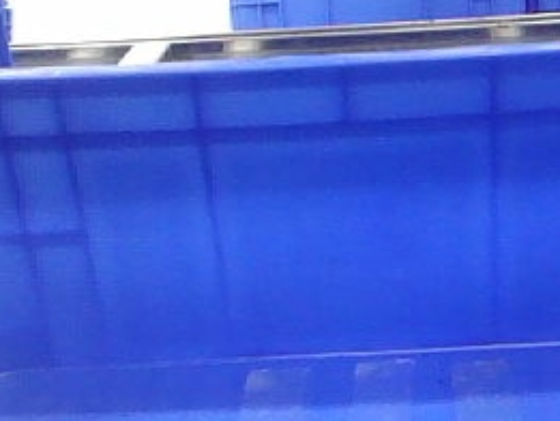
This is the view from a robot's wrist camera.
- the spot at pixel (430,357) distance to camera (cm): 53.9
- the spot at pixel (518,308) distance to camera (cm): 53.2
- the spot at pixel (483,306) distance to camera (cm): 53.2
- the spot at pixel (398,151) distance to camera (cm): 50.4
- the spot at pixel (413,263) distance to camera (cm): 52.6
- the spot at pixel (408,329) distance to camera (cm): 54.1
